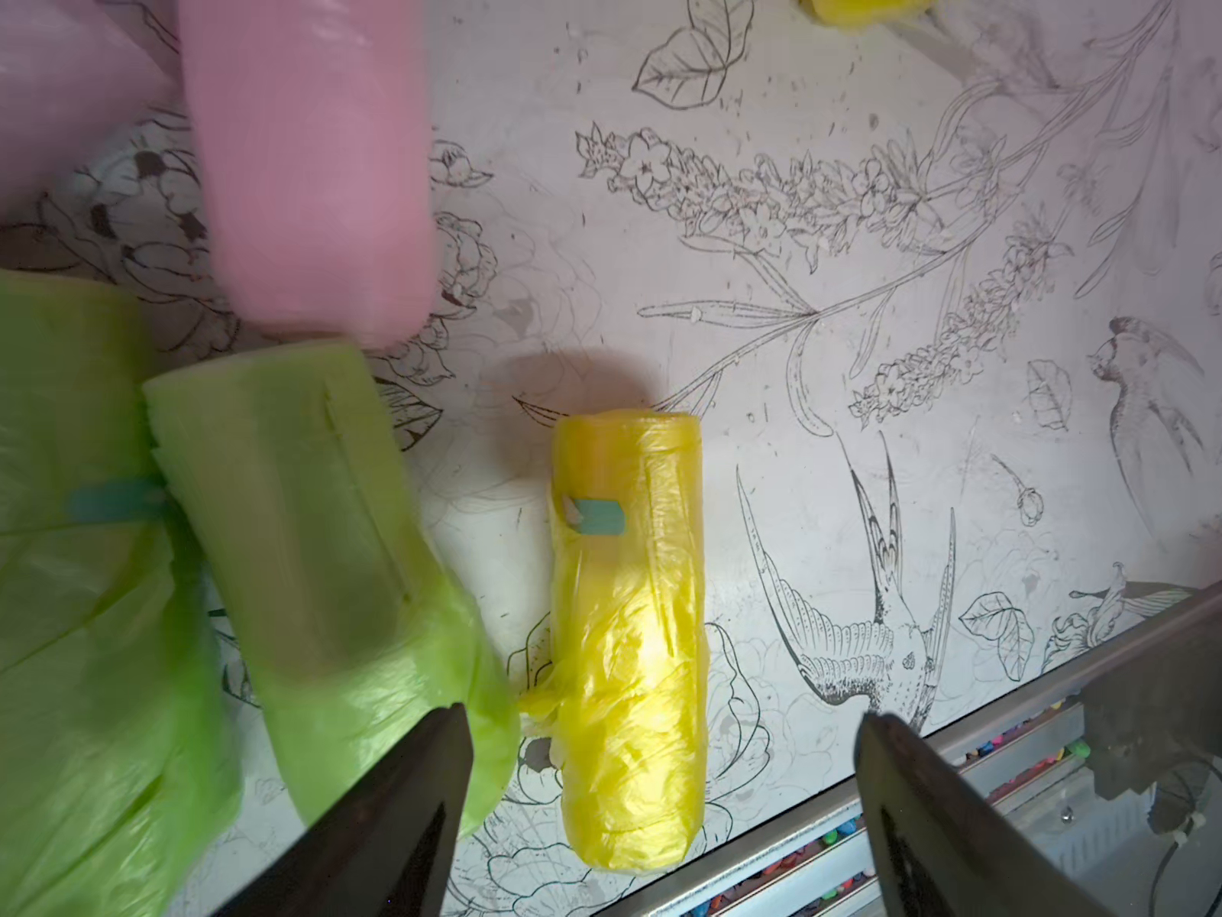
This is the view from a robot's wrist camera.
**What gripper opening do I need for the yellow roll @ (x=617, y=701) in meters? Number only.**
0.050

**Give me a length estimate for the yellow roll @ (x=617, y=701). (in meters) Number only.**
0.137

**Which one is closer to the lens, the pink roll @ (x=302, y=74) or the yellow roll @ (x=617, y=701), in this image?**
pink roll

